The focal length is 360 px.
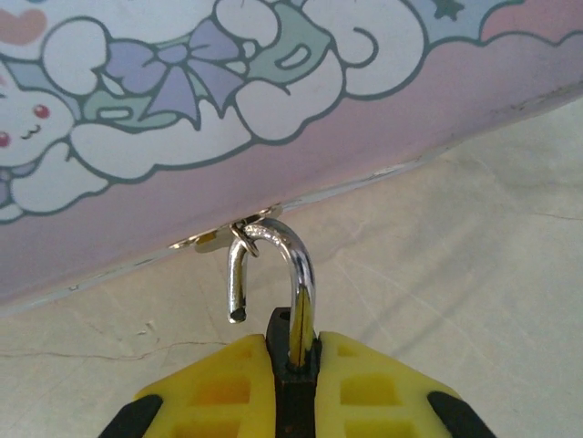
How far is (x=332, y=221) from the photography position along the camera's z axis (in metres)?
0.133

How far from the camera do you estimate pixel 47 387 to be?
0.379 ft

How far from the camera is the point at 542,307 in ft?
0.459

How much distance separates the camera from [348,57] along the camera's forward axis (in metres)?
0.059

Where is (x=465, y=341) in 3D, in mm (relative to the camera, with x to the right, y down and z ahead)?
(67, 46, 135)

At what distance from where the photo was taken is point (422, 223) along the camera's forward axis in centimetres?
13.7

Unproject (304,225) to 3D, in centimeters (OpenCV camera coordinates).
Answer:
(0.6, 0.2, 13.2)

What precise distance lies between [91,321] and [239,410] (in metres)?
0.083

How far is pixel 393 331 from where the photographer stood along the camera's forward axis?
132mm

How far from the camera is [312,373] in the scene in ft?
0.232

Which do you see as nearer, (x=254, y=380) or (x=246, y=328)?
(x=254, y=380)

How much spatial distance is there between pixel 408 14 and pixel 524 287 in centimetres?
12.4

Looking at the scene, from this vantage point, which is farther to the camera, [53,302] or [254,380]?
[53,302]

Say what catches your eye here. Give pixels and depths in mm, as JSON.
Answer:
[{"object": "counter", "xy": [474, 237], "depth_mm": 140}, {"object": "padlock", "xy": [291, 370], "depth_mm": 73}, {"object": "silver shackle", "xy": [301, 265], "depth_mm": 74}, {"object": "tin", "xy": [273, 91], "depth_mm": 59}]

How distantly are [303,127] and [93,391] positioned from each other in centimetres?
11.4

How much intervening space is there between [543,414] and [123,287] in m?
0.162

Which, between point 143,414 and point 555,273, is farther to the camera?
point 555,273

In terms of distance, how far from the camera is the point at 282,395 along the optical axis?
6.4 centimetres
